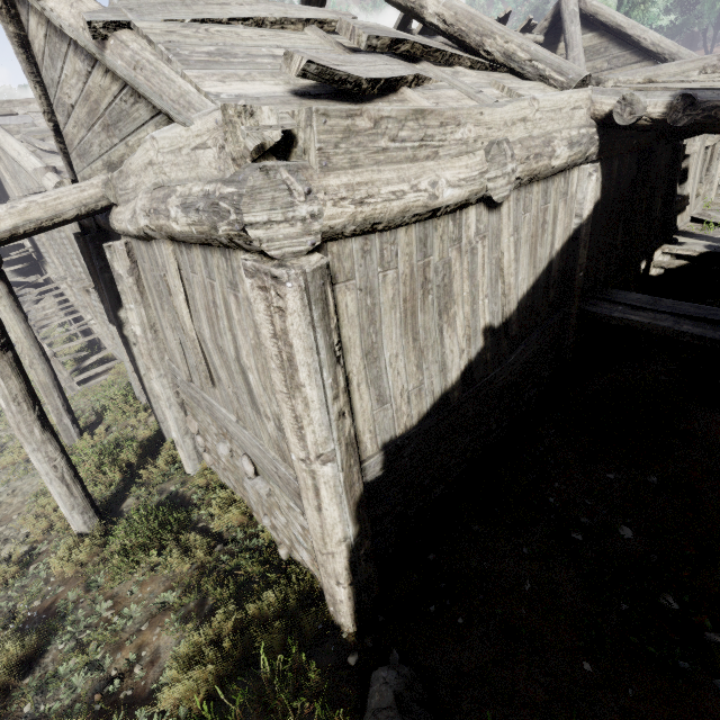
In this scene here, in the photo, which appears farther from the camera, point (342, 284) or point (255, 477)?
point (255, 477)

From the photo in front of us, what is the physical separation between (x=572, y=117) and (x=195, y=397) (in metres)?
6.30

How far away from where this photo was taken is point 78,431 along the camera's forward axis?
9984mm

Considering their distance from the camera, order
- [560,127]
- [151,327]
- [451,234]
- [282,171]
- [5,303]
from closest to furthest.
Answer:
[282,171], [451,234], [560,127], [151,327], [5,303]

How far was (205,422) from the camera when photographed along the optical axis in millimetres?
5836

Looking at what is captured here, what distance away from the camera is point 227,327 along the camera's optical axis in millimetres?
3191

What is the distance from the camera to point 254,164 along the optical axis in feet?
7.33

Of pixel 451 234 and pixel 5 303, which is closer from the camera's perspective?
pixel 451 234

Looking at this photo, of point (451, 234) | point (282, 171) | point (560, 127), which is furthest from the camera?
point (560, 127)

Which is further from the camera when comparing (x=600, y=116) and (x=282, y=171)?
(x=600, y=116)

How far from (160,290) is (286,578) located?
3988mm

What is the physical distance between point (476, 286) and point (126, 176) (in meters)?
4.27

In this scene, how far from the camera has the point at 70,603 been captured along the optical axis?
5.03 meters

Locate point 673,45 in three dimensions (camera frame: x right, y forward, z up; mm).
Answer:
(8472, 9734, 8502)

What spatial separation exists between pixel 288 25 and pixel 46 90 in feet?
15.4

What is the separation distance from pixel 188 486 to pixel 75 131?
246 inches

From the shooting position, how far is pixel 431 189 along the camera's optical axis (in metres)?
3.00

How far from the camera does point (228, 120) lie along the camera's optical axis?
7.28 ft

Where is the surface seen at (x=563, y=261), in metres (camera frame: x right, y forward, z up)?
(3.01, 5.34, 1.46)

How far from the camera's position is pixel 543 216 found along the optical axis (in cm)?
463

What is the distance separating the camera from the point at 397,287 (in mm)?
3217

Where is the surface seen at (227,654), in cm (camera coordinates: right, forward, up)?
(-129, 352, -288)

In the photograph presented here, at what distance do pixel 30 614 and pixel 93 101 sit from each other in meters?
6.90
